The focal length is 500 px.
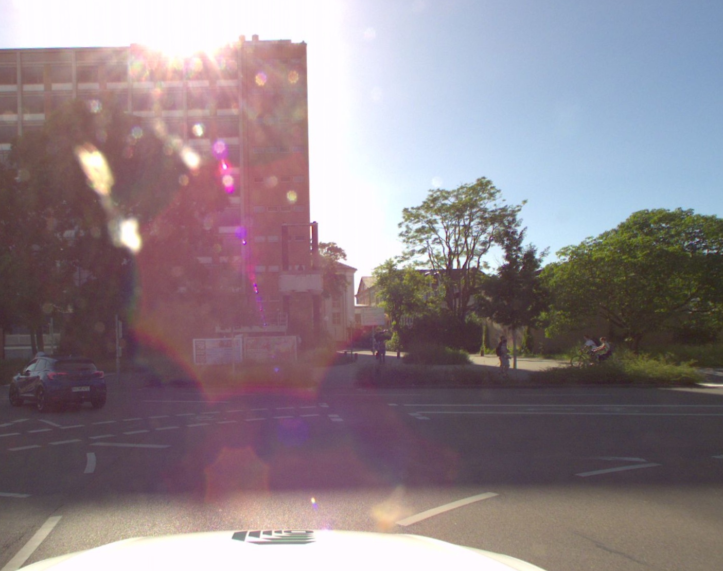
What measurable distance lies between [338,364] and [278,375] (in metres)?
10.9

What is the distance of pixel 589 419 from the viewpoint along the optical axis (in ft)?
37.4

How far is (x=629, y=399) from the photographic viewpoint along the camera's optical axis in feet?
52.5

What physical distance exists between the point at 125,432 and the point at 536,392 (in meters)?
14.0

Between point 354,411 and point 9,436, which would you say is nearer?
point 9,436

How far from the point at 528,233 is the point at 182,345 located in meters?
27.2

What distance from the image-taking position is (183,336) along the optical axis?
127ft

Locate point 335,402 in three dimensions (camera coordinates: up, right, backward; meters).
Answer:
(-3.48, -0.87, -14.90)

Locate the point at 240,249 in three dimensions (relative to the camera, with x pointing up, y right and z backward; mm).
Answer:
(4374, -15128, -60259)

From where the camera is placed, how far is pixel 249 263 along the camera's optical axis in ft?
198

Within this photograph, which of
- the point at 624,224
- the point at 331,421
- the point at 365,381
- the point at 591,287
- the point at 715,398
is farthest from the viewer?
the point at 624,224

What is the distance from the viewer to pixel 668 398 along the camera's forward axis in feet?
52.9

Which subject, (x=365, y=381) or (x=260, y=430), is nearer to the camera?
(x=260, y=430)

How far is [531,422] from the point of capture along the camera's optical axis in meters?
10.8

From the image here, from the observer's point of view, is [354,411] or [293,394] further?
[293,394]

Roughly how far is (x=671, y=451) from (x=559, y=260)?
930 inches

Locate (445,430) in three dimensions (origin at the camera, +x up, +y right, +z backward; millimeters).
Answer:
(-2697, 1502, -9591)

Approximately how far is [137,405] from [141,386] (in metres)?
8.91

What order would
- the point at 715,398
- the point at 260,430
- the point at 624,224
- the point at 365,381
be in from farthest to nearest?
the point at 624,224
the point at 365,381
the point at 715,398
the point at 260,430

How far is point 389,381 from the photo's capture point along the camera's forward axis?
21.2m

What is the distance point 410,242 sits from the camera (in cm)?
5387

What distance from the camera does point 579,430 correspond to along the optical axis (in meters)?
9.84

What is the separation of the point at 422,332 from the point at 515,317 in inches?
1312
